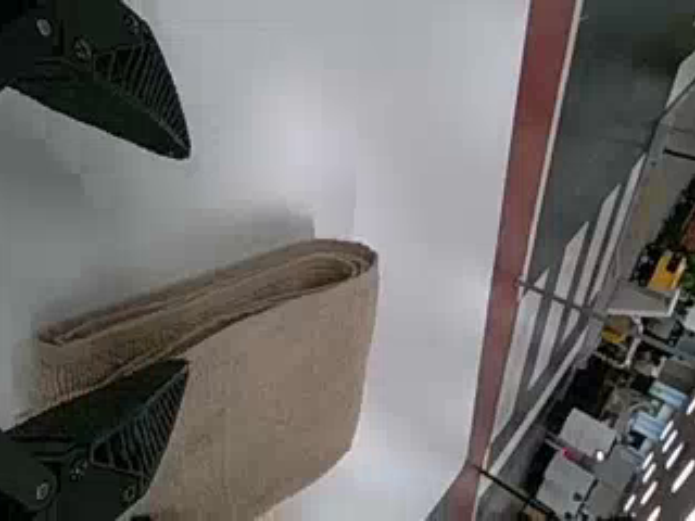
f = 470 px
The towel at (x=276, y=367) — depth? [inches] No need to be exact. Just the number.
11
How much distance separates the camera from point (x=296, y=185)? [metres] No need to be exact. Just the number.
0.29
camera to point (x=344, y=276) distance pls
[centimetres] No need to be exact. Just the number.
31
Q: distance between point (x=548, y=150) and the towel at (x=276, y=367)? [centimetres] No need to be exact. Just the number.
304
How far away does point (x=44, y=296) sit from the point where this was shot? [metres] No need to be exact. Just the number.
0.21
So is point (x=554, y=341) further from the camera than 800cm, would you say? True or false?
false
